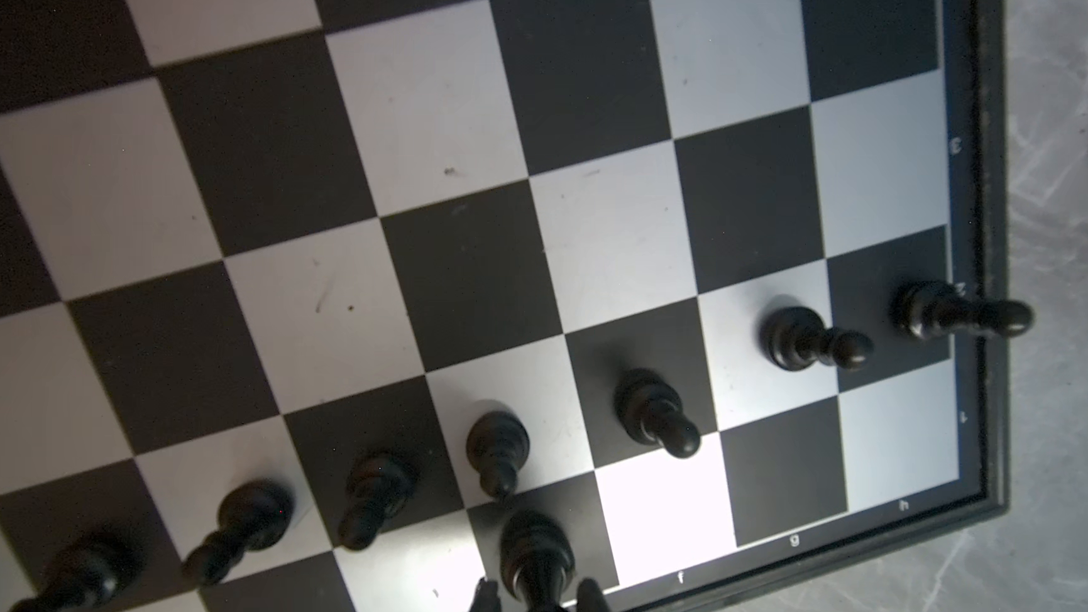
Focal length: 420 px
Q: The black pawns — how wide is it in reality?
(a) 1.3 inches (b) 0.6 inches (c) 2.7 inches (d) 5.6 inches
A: (b)
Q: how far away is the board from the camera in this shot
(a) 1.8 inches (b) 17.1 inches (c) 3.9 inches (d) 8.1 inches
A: (c)
